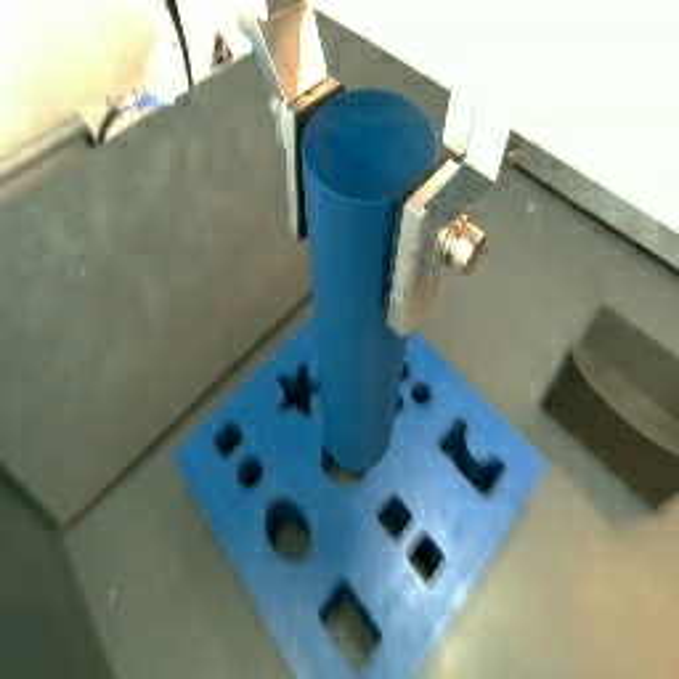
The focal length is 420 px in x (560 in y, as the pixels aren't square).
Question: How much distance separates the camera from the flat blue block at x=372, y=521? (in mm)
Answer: Somewhere near 332 millimetres.

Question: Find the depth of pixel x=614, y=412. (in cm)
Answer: 36.0 centimetres or so.

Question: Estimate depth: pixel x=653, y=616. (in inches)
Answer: Around 13.2 inches.

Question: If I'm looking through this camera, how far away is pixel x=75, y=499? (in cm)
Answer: About 39.0 centimetres.

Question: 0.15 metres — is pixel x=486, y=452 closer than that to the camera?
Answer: no

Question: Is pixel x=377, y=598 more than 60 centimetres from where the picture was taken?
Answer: no

